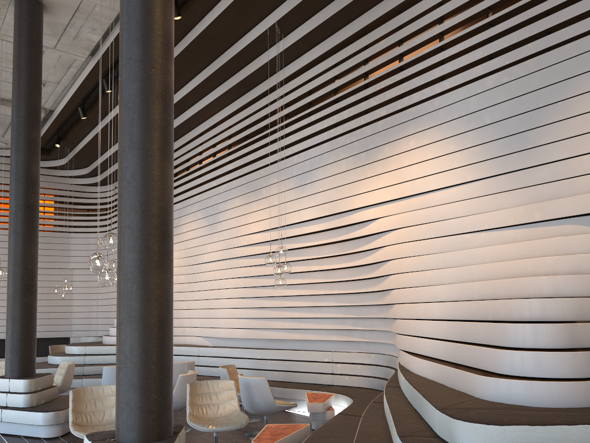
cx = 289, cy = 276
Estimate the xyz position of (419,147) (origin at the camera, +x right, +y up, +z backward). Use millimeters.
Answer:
(1515, 1502, -5916)

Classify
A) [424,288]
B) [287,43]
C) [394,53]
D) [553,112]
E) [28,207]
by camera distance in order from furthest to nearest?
[287,43] → [28,207] → [394,53] → [424,288] → [553,112]

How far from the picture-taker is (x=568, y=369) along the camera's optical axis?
10.8 ft

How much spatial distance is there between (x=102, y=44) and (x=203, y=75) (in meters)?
1.74

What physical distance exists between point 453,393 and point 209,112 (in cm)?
775

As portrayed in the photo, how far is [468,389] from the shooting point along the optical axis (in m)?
3.76

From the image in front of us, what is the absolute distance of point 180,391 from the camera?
6.50m

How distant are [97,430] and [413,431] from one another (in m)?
3.42

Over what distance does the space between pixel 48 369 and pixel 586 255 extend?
9002 millimetres

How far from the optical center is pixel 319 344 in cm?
822

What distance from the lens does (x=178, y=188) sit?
11.0 m

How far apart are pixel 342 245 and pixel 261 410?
2.54m

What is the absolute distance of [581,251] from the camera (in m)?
4.26

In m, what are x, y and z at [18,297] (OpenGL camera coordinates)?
(-3.64, -0.29, -6.82)

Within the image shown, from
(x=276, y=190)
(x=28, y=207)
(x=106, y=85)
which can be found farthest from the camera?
(x=106, y=85)

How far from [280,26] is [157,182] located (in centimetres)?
486

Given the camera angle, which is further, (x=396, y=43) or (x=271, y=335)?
(x=271, y=335)

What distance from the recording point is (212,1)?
7214 millimetres

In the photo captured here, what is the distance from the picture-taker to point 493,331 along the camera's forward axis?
386 cm

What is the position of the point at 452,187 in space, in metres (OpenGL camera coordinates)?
(1.78, 0.96, -5.53)

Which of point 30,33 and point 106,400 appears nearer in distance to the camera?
point 106,400

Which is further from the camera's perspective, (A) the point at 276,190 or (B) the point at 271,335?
(B) the point at 271,335

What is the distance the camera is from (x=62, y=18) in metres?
7.69
